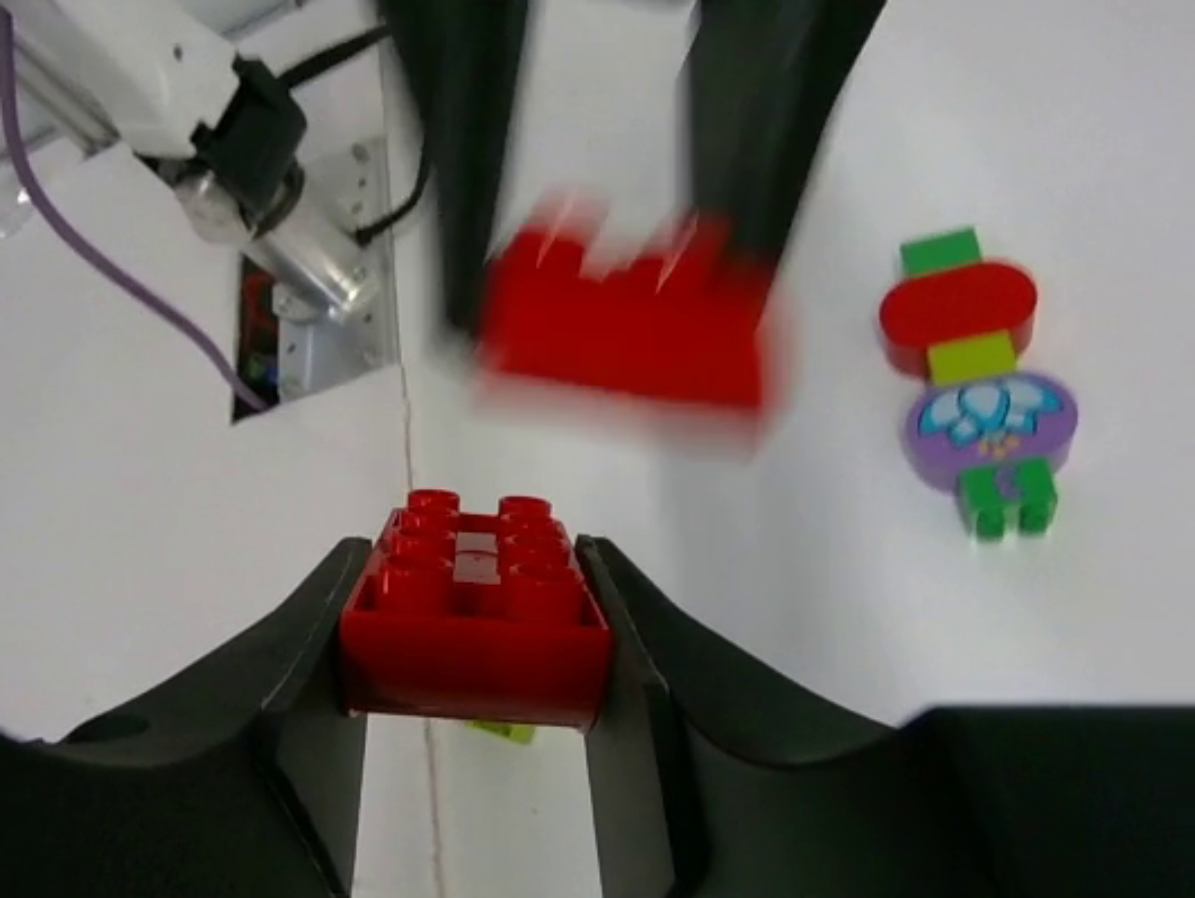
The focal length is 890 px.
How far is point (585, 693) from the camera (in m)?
0.105
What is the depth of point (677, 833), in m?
0.074
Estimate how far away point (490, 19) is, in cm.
10.9
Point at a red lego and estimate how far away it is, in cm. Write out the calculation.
Location: (470, 614)
Edges: (352, 597), (601, 615)
Size in the image = sqrt((601 - 352)^2 + (615 - 597)^2) = 250 px
Actual size ≈ 3.2 cm
Distance = focal length * actual size / size in the image = 890 * 3.2 / 250 = 11.4 cm
